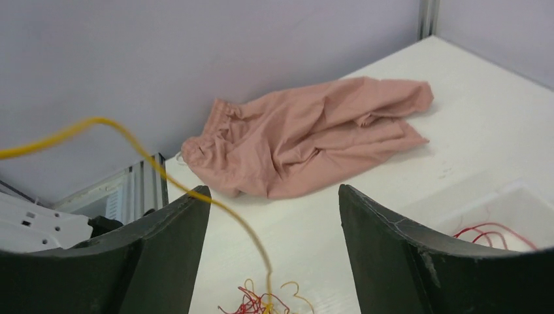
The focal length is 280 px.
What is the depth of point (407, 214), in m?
0.41
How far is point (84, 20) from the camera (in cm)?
46.5
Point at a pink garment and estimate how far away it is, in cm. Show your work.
Location: (283, 144)
Endpoints: (184, 159), (407, 124)
Apparent size = sqrt((407 - 184)**2 + (159 - 124)**2) = 226 px
Actual size ~ 42.3 cm
Depth = focal length * actual size / apparent size = 280 * 42.3 / 226 = 52.4 cm
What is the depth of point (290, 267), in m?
0.41
